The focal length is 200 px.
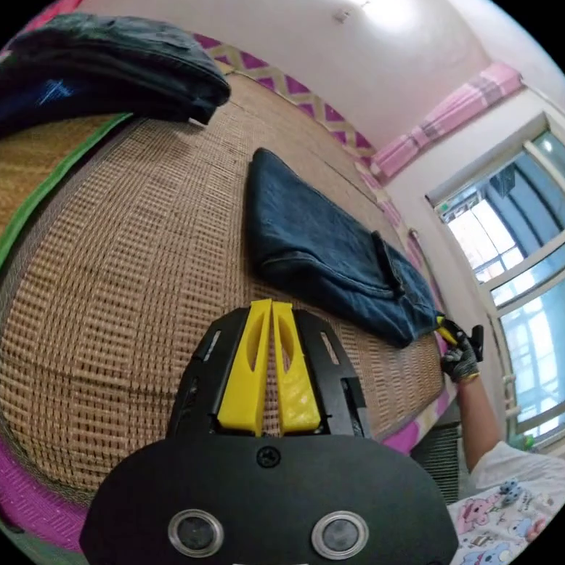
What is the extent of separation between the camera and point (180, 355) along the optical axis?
0.459 feet

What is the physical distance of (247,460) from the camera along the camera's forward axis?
1.61 inches

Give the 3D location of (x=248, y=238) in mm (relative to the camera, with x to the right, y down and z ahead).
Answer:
(-41, -54, 245)

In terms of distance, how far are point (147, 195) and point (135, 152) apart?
0.301 ft

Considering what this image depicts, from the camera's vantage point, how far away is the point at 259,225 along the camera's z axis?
23.9 centimetres

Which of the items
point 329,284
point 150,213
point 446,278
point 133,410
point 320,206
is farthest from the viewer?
point 446,278

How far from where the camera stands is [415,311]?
1.423ft

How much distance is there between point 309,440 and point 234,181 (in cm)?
32.9

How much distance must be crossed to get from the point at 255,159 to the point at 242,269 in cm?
25.3

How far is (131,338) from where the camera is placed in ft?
0.399

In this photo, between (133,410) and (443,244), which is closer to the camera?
(133,410)

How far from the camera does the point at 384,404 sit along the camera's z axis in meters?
0.273

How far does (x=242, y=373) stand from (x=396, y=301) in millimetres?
419

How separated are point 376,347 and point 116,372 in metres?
0.363

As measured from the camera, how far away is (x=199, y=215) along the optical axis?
0.219m

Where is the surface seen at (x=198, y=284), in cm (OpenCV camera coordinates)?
(-7.7, 0.1, 18.0)

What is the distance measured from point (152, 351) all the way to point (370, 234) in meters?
0.532

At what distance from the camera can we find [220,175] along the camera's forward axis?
0.918 ft

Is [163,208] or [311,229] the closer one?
[163,208]

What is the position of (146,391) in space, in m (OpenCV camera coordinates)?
(-0.095, 0.074, 0.111)

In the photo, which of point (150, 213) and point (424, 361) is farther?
point (424, 361)

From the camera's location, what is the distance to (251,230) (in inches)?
9.52

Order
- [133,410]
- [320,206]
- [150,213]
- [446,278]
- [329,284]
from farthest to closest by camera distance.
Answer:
[446,278] → [320,206] → [329,284] → [150,213] → [133,410]
